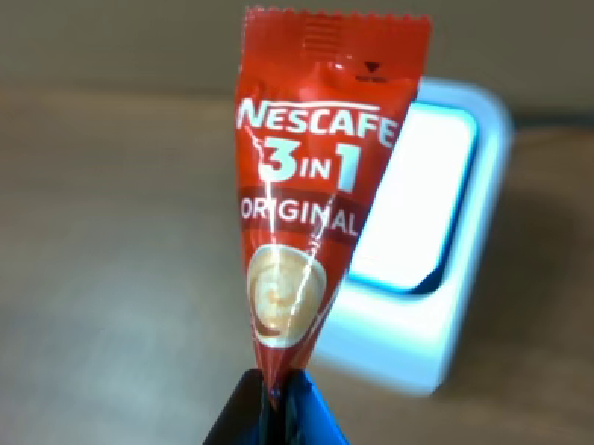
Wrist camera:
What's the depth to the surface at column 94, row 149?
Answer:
37.8 centimeters, roughly.
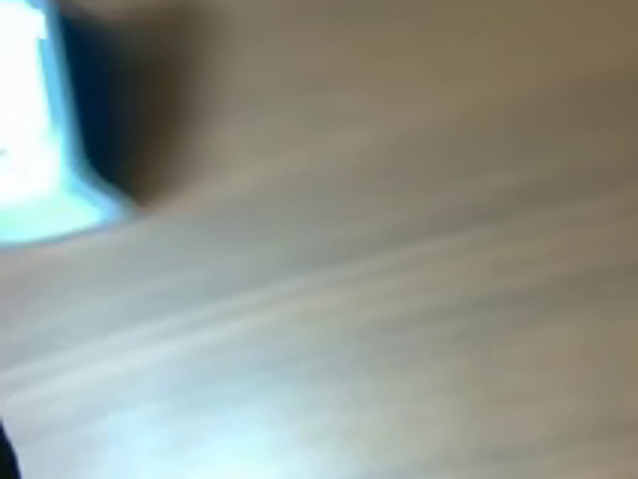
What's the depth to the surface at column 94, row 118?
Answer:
52.2 centimeters, roughly.
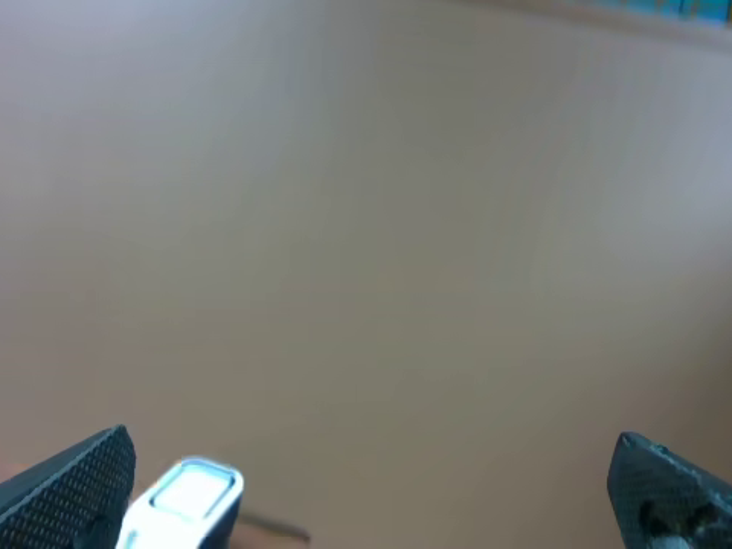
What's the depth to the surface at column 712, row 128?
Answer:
57.6 centimeters, roughly.
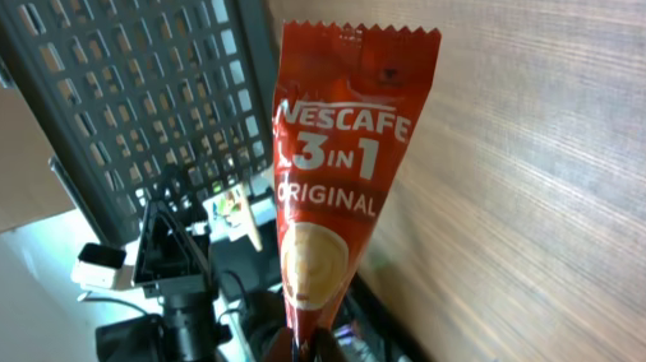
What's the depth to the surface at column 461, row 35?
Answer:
22.1 centimeters, roughly.
